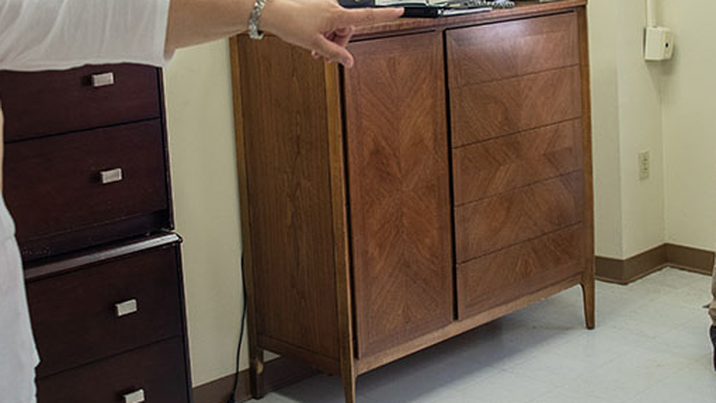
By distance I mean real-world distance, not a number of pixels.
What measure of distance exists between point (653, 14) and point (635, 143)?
53 centimetres

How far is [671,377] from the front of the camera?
3556mm

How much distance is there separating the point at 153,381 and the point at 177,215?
0.79m

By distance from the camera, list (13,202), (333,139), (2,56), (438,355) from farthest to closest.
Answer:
1. (438,355)
2. (333,139)
3. (13,202)
4. (2,56)

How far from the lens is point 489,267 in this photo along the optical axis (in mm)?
3629

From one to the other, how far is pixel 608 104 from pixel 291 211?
1.65 m

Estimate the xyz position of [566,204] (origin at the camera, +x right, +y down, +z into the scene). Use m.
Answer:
(0.73, 0.01, 3.89)

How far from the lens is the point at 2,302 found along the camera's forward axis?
1.36 meters

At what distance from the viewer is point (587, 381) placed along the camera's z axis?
3563 mm

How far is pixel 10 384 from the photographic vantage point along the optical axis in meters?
1.38

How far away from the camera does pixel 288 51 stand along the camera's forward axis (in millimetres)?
3217

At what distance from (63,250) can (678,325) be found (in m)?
2.37

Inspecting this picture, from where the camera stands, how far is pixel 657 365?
12.0 feet

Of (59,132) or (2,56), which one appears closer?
(2,56)

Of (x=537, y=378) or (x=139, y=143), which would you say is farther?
(x=537, y=378)

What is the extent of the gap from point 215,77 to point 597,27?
1711 mm

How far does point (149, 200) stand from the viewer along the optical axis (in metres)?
2.65

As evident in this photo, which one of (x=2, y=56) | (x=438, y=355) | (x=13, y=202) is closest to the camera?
(x=2, y=56)

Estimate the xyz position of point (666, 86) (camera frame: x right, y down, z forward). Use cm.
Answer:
(126, -47, 453)

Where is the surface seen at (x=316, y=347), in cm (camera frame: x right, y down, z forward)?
(-12, 43, 333)

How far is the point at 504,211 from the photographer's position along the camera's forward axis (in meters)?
3.65

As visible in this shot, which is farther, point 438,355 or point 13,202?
point 438,355

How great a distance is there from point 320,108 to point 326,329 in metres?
0.66
